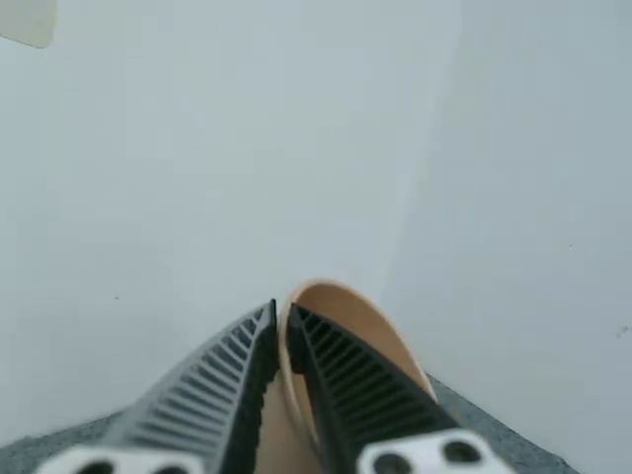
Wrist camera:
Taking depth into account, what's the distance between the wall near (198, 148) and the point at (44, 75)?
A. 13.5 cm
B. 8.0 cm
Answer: A. 13.5 cm
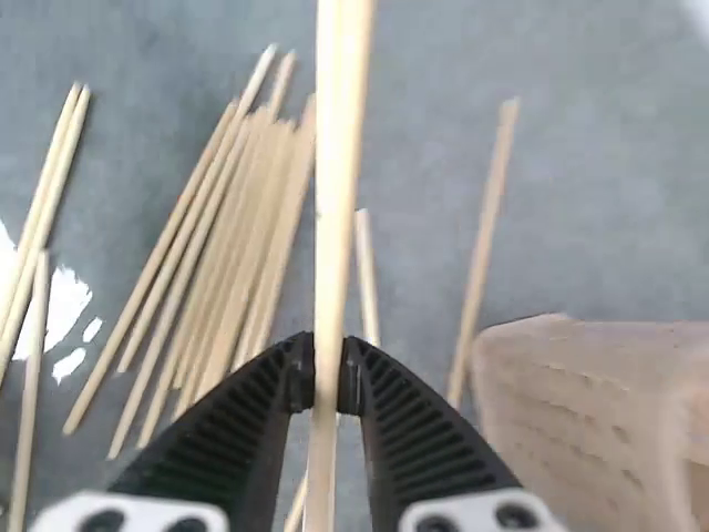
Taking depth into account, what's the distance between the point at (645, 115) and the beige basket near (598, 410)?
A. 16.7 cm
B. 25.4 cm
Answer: B. 25.4 cm
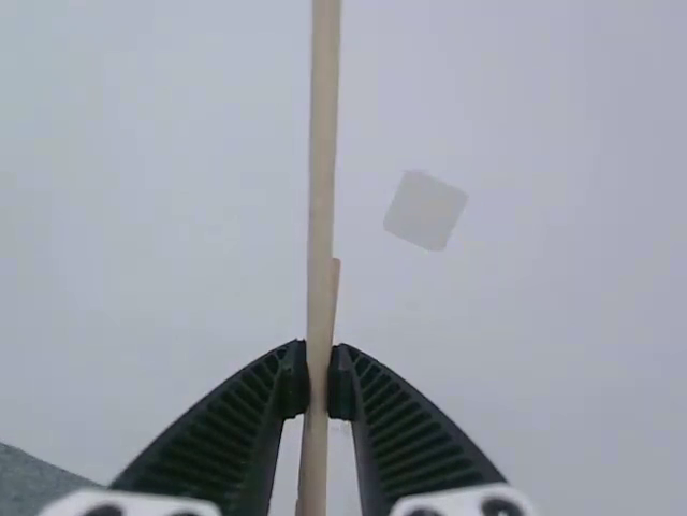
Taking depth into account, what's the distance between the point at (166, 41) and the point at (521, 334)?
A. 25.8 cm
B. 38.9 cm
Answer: B. 38.9 cm
